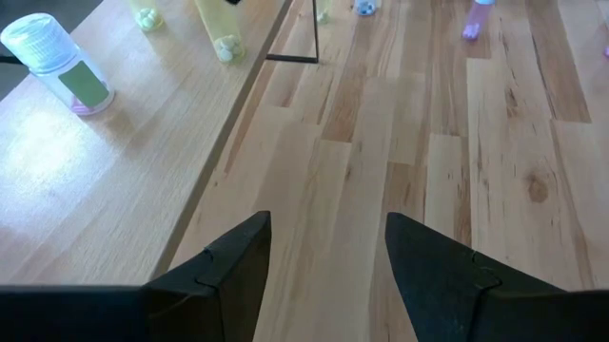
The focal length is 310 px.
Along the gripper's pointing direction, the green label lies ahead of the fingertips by 12 cm.
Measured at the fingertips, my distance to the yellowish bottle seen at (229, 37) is 20 cm.
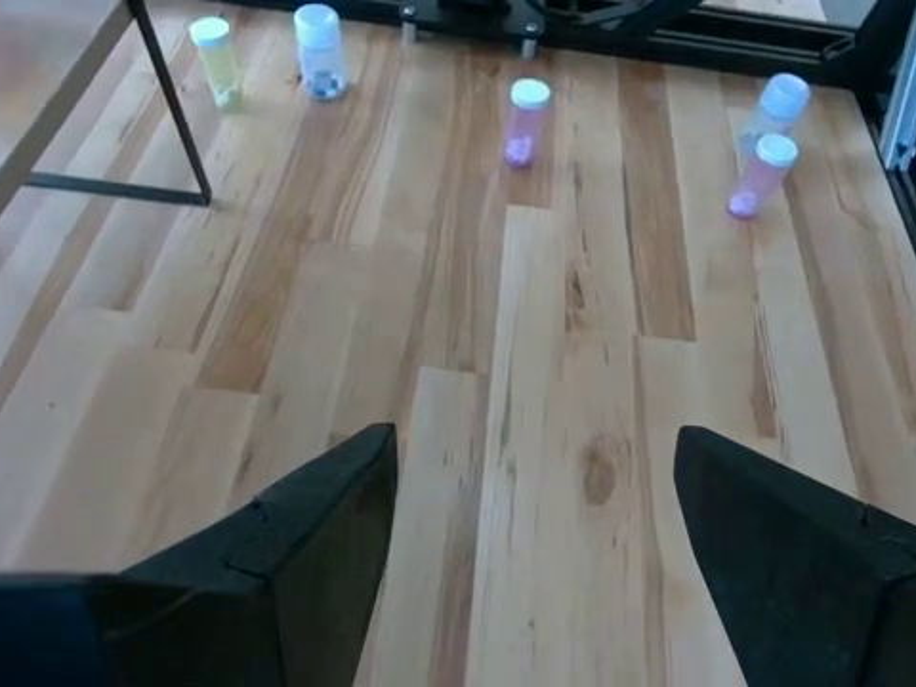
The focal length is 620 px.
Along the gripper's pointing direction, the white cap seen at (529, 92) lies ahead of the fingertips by 36 cm.
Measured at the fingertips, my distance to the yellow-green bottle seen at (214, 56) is 45 cm.
